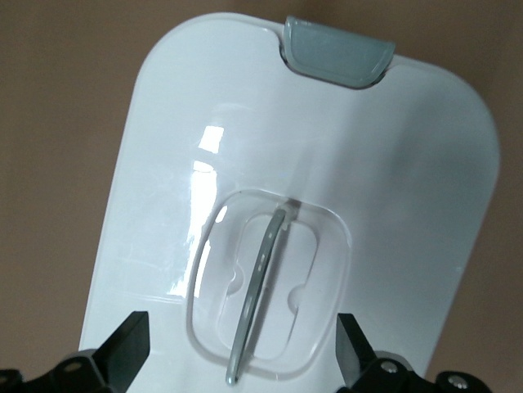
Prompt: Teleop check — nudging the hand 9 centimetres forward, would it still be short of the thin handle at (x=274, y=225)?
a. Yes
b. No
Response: b.

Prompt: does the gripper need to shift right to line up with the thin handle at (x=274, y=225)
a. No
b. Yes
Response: b.

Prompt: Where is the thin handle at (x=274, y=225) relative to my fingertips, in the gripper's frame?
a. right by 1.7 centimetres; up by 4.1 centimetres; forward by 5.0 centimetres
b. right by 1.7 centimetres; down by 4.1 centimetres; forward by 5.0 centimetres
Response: a.

